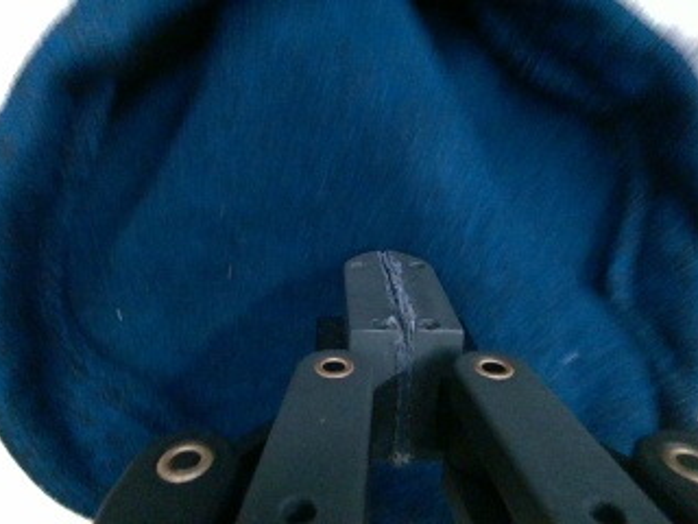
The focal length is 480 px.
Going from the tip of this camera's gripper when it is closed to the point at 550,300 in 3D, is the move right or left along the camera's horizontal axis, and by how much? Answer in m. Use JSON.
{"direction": "right", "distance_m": 0.046}

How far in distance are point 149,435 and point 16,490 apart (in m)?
0.042

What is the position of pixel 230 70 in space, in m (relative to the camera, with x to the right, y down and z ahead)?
(-0.033, -0.053, 0.131)

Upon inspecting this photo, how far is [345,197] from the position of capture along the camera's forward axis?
11.7cm

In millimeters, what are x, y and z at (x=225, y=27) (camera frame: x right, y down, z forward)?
(-34, -65, 131)

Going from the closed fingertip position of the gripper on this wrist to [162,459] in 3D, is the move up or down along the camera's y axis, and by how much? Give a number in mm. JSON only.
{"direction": "down", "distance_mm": 17}

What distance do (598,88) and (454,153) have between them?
0.050 m

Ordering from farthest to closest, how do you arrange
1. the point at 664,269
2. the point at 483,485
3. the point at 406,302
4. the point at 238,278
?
the point at 664,269
the point at 238,278
the point at 406,302
the point at 483,485

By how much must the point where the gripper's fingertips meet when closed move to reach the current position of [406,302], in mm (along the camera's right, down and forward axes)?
(3, 0, -25)

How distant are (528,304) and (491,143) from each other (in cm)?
5.6

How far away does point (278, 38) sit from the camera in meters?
0.128

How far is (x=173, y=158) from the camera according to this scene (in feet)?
0.414

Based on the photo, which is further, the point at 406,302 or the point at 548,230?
the point at 548,230

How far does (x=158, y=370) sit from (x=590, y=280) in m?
0.129

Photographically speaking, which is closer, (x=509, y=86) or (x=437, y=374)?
(x=437, y=374)

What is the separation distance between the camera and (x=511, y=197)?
0.473ft

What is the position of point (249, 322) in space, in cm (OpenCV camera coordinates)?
(-2.4, 1.4, 11.4)

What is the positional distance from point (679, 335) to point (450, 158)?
8.6 centimetres

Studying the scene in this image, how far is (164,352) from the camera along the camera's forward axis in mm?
128

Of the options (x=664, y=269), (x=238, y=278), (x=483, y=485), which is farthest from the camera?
(x=664, y=269)

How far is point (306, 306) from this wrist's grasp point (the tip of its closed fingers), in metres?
0.020

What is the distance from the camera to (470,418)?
0.067 meters

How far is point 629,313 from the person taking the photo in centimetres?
14.4

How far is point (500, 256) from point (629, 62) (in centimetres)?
6.3

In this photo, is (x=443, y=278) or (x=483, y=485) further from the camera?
(x=443, y=278)

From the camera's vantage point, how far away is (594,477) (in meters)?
0.051

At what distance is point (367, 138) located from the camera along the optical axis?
0.131 metres
